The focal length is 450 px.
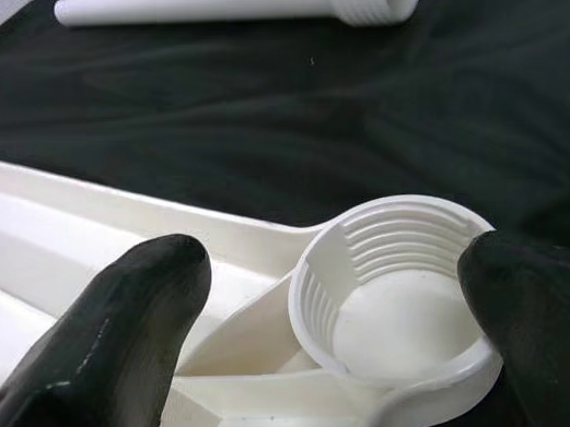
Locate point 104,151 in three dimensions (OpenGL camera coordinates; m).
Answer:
(-0.124, 0.043, -0.311)

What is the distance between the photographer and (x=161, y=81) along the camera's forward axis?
348 mm

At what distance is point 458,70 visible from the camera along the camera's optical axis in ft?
0.746

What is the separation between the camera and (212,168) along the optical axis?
0.248 metres

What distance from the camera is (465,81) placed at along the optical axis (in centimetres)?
21.9

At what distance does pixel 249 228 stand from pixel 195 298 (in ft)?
0.263

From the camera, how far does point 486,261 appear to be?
86 mm

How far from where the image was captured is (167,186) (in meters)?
0.254

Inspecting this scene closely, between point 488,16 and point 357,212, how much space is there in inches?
7.62

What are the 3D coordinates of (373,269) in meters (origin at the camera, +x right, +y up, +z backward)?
(0.029, -0.018, -0.140)

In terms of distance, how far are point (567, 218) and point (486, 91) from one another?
0.081 meters

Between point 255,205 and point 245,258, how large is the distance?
0.115ft

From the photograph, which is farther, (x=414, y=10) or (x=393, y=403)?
(x=414, y=10)

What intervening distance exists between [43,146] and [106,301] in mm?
336

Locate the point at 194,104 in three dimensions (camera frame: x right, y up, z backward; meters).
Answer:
(-0.061, 0.075, -0.306)

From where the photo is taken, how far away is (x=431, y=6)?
281mm

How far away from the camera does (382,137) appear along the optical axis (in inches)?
8.42

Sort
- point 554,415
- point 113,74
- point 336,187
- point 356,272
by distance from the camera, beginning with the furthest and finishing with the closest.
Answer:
point 113,74, point 336,187, point 356,272, point 554,415

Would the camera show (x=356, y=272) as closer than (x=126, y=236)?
Yes

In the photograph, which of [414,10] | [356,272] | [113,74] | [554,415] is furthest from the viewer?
[113,74]

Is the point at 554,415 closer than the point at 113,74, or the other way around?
the point at 554,415

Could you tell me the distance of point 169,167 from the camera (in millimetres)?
267

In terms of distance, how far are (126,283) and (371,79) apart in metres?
0.215
